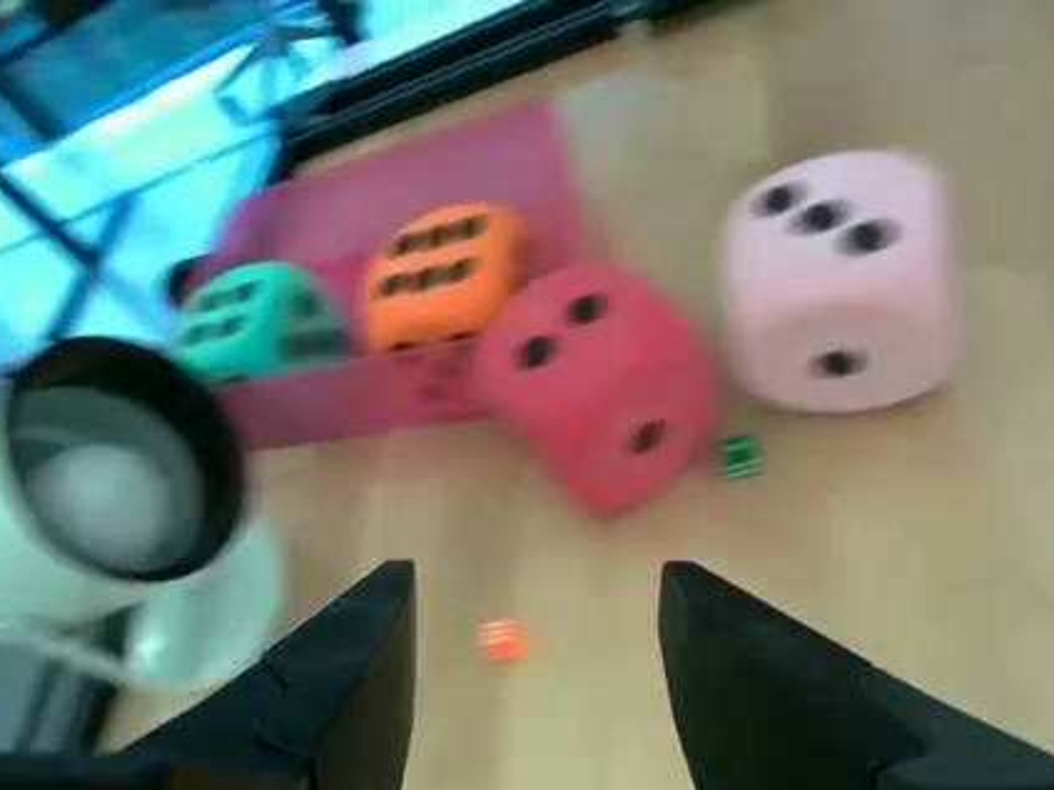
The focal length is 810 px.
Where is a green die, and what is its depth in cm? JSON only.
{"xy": [257, 320], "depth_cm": 45.6}
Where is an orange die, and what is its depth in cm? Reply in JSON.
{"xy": [444, 275], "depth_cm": 40.7}
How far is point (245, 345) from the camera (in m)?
0.452
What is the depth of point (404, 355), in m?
0.420
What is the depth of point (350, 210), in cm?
56.8
